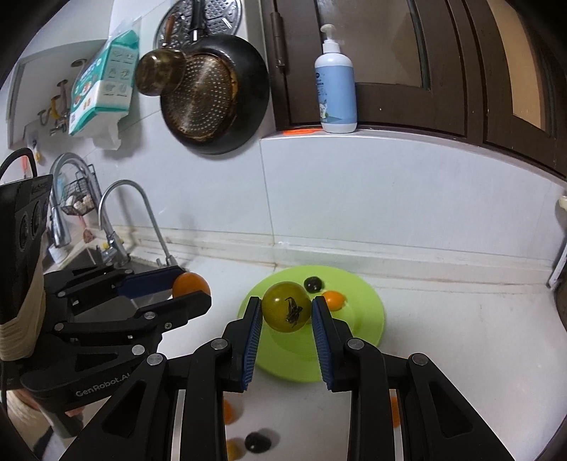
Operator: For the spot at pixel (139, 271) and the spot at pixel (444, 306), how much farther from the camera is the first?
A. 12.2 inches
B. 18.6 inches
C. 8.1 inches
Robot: C
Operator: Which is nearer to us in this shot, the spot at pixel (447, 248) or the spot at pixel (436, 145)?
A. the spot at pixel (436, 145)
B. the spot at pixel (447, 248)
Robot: A
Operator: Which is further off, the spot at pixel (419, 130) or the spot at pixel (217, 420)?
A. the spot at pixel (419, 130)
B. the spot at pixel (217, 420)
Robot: A
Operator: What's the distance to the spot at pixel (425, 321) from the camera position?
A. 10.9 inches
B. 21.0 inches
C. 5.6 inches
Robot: A
